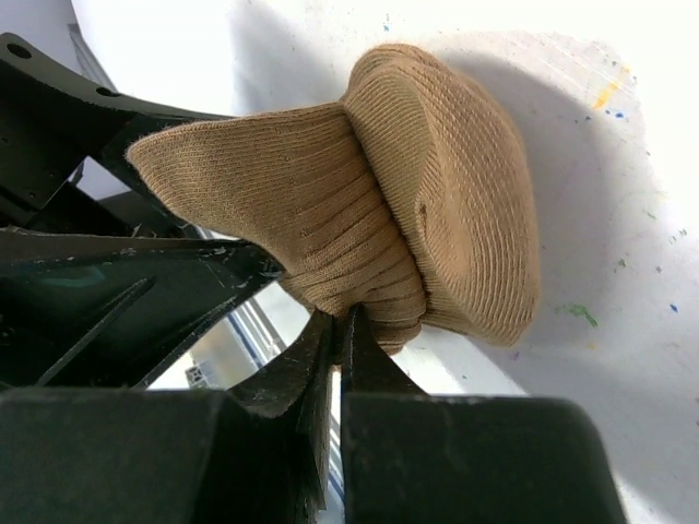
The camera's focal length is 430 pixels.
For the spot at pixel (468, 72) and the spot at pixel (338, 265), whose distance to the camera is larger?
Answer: spot at pixel (338, 265)
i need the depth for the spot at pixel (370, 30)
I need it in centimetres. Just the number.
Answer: 12.5
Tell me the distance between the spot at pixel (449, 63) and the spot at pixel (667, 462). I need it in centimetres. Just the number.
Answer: 11.1
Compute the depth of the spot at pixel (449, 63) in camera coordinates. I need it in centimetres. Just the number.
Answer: 10.8
